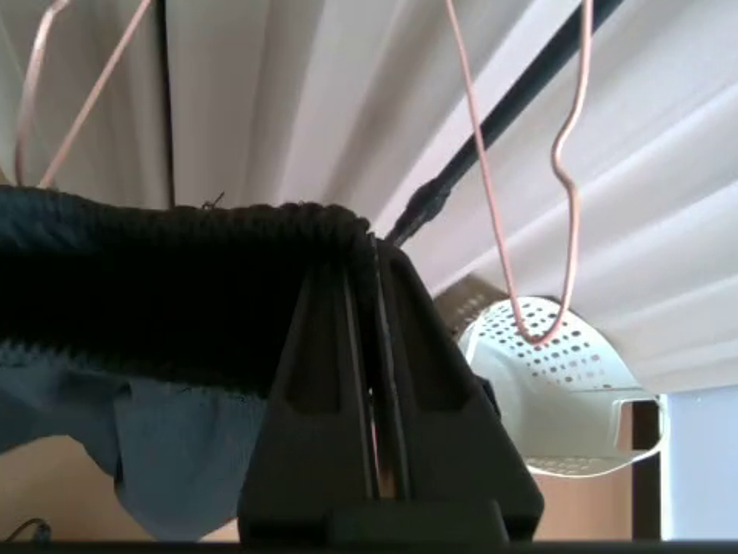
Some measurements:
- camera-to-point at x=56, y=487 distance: 98.4 cm
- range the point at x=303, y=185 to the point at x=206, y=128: 19.3 cm
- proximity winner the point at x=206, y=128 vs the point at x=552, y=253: the point at x=206, y=128
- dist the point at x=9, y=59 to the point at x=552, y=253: 99.3 cm
